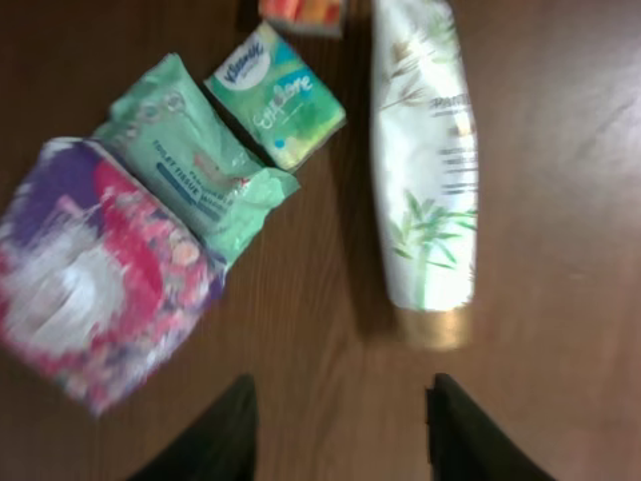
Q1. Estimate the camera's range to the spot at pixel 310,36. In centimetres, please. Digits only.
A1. 28.4

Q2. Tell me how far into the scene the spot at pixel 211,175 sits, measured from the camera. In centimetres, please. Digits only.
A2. 26.0

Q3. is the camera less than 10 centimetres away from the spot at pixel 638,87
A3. No

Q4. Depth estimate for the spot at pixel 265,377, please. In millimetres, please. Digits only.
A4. 318

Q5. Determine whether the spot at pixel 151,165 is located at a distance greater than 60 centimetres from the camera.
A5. No

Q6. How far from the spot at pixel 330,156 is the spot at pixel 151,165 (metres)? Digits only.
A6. 0.113

